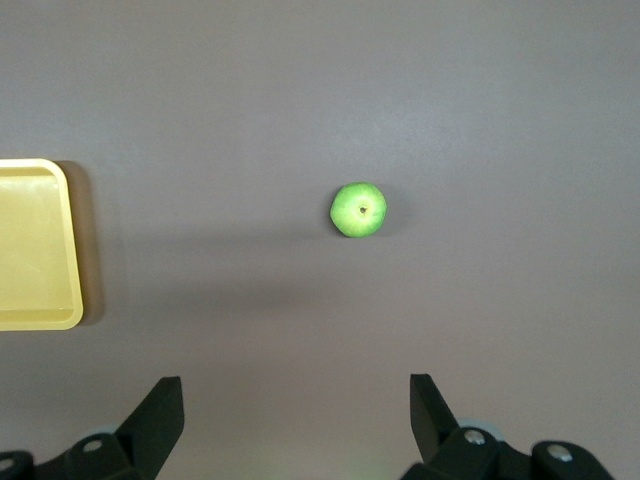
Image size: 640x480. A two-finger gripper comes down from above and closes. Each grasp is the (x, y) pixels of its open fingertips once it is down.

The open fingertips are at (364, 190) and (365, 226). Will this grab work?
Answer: No

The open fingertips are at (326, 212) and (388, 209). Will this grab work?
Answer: Yes

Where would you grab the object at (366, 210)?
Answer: [[330, 224], [385, 194]]

